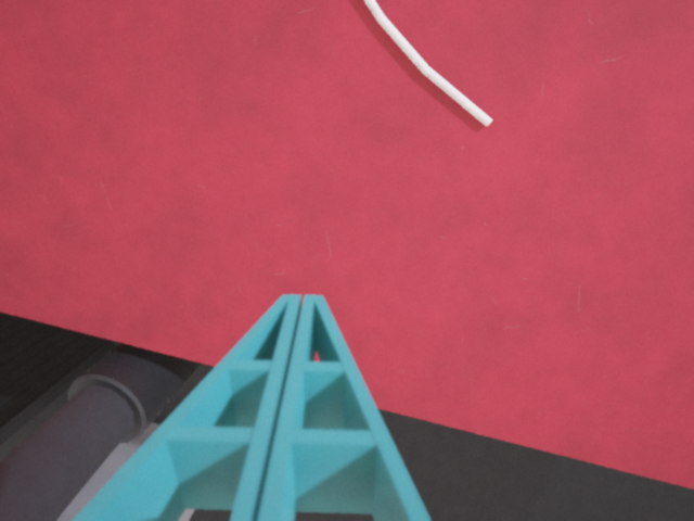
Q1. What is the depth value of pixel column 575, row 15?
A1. 26.8 centimeters

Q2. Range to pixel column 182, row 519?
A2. 137.2 centimeters

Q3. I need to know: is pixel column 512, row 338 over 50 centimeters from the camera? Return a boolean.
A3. false

